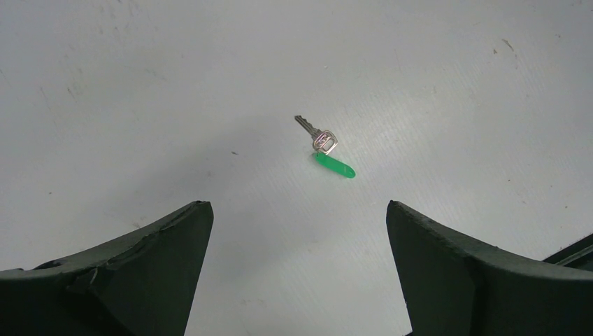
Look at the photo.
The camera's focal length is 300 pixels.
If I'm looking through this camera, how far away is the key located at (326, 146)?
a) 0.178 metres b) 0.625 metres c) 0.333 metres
c
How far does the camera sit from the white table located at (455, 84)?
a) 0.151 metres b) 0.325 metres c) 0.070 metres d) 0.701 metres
b
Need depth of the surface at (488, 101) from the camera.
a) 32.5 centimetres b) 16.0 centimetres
a
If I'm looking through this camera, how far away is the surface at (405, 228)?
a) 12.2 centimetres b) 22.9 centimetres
a
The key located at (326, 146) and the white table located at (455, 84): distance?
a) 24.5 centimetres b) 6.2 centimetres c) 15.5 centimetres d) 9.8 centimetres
c
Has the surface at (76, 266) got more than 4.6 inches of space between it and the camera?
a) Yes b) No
b
